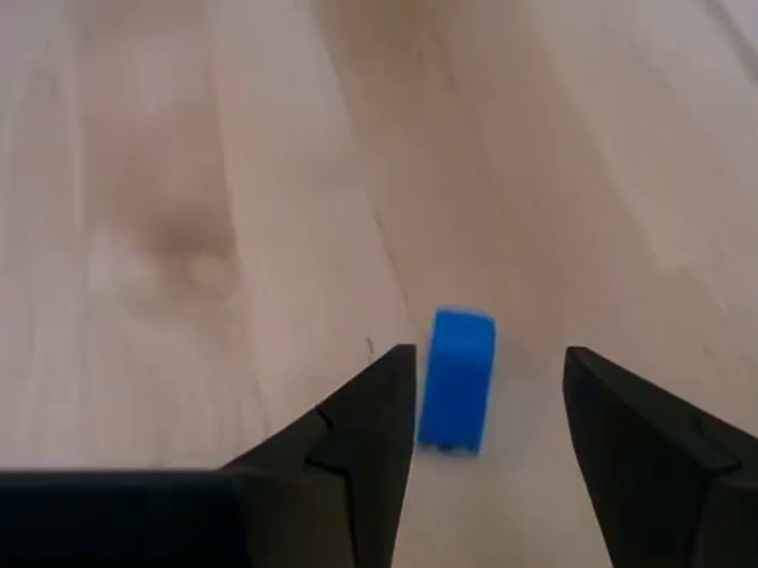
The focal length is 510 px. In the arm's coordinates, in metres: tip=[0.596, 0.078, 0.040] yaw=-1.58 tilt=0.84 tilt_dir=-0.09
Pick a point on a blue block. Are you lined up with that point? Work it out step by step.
Blue block: at (461, 347)
Going straight down, the gripper lands at: (478, 406)
Error right in the image ≈ -0.004 m
Error up in the image ≈ 0.014 m
Image right, in the arm's axes = (cos(yaw), sin(yaw)) = (cos(-1.58), sin(-1.58)) = (-0.009, -1.000)
Image up, in the arm's axes = (-sin(yaw), cos(yaw)) = (1.000, -0.009)
Move = error right × image right + error up × image up = -0.004 × (-0.009, -1.000) + 0.014 × (1.000, -0.009) = (0.014, 0.004) m
New position = tip + move = (0.596, 0.078) + (0.014, 0.004) = (0.610, 0.082) m
Length of the move = √(0.014² + 0.004²) = 0.015 m
Lined up (within 0.02 m)? 0.015 < 0.02, so yes
